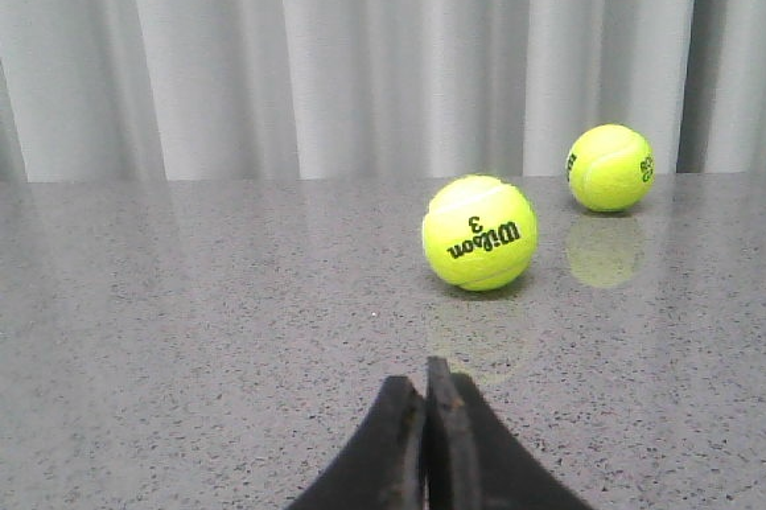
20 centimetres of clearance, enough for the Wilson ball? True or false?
True.
